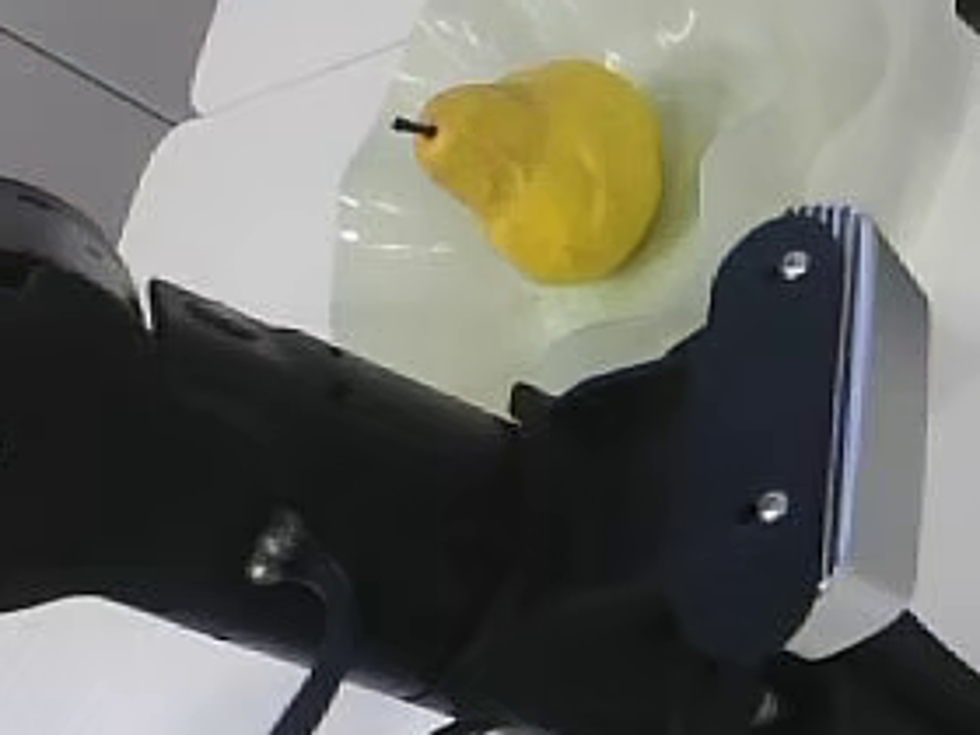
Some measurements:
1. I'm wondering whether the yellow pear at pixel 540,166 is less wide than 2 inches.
No
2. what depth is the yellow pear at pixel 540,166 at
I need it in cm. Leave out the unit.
54.9
